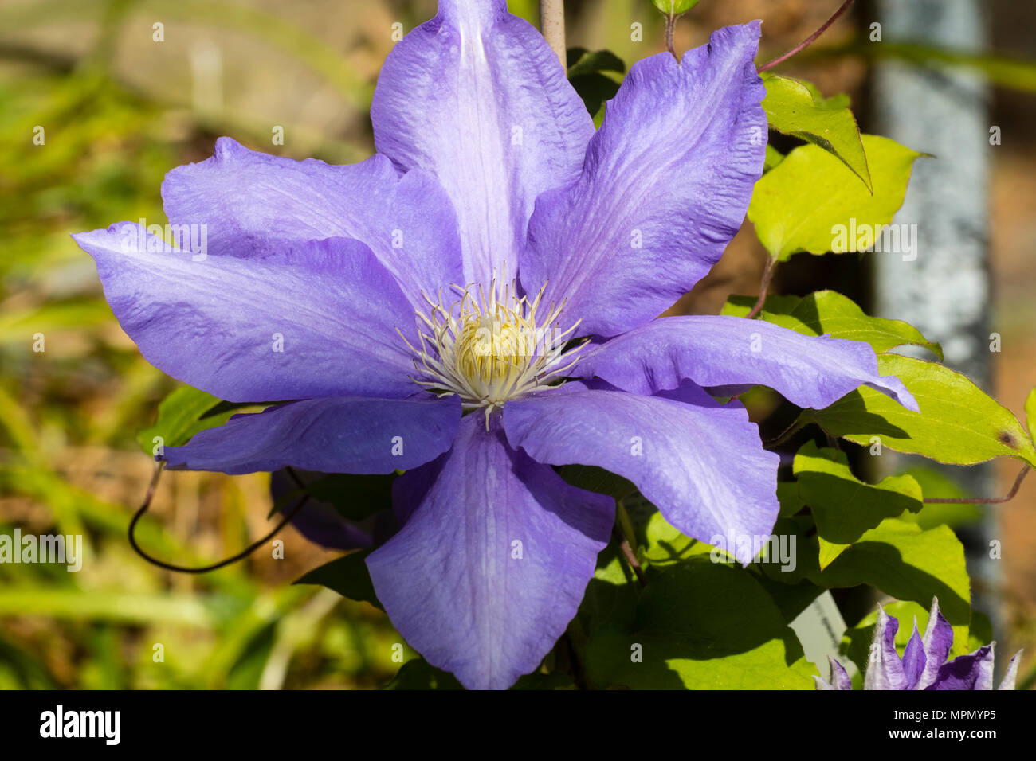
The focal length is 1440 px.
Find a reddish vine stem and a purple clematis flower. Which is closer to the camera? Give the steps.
Reddish vine stem: pixel (984, 499), depth ≈ 30.0 cm
Purple clematis flower: pixel (923, 661), depth ≈ 26.2 cm
Depths: 26.2 < 30.0
Closer: purple clematis flower
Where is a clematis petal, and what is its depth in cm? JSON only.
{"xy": [259, 316], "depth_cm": 25.6}
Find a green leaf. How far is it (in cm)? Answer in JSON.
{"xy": [700, 636], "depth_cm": 27.2}
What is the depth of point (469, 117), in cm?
28.5
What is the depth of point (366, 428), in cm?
24.6
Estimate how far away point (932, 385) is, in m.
0.273
